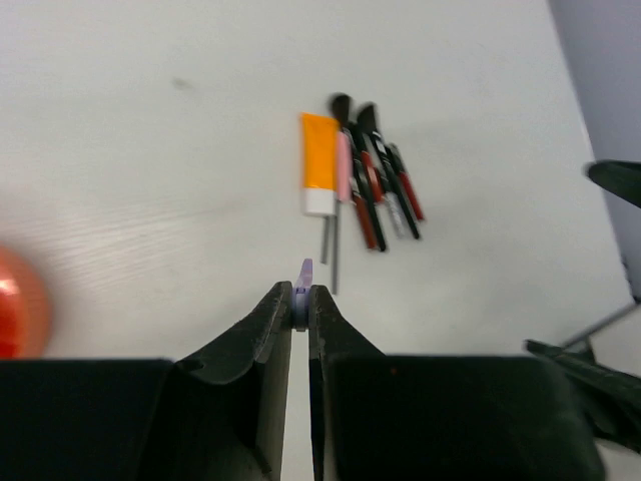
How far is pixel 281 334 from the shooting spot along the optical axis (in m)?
0.112

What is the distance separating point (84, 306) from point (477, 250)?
458 millimetres

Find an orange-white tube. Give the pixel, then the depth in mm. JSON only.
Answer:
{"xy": [319, 163], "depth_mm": 427}

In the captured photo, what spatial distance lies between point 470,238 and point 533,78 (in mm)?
296

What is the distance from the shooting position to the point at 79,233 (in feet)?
1.136

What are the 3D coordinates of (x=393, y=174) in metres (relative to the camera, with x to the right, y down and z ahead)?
(0.093, -0.087, 0.475)

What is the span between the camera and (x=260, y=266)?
407 mm

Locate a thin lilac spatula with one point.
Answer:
[303, 276]

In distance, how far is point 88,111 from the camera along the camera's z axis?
359 millimetres

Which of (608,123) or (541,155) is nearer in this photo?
(541,155)

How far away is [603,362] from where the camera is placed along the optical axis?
59.3cm

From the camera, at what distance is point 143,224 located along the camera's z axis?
0.368m

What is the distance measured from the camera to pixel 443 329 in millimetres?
486

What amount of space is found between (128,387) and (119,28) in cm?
44.5

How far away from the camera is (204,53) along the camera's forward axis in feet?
1.335

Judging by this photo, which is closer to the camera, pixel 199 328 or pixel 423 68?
pixel 199 328

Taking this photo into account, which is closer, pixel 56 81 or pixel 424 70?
pixel 56 81

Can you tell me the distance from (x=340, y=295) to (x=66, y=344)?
265mm

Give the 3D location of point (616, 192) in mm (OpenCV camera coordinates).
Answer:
(161, -29, 208)
